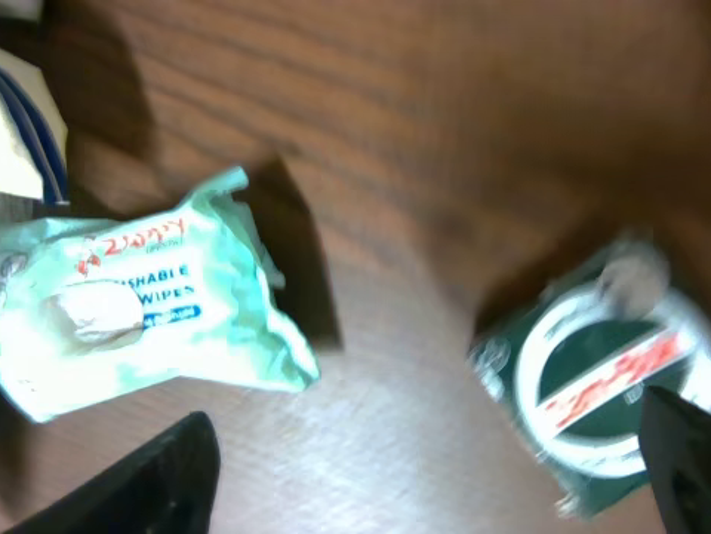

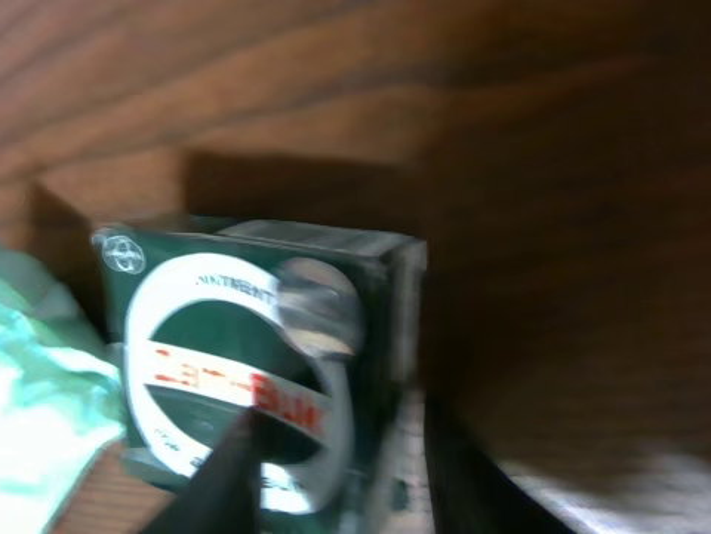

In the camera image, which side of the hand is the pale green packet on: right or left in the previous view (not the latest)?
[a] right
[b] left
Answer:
b
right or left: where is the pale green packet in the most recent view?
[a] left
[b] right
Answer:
a
